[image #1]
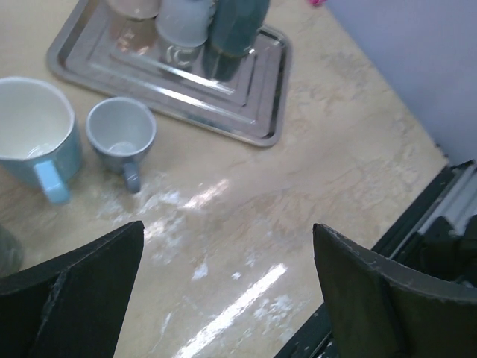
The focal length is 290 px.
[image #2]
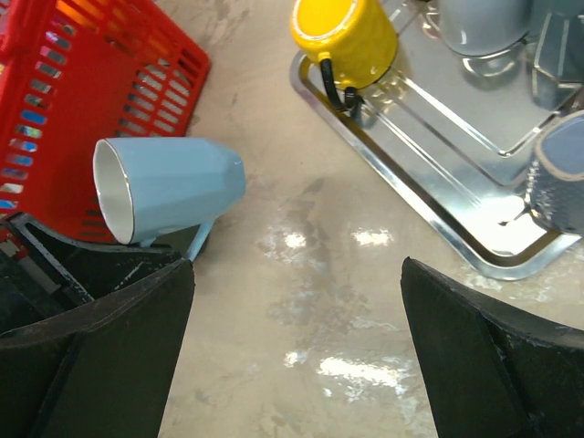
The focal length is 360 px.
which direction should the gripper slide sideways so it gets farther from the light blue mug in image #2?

Right

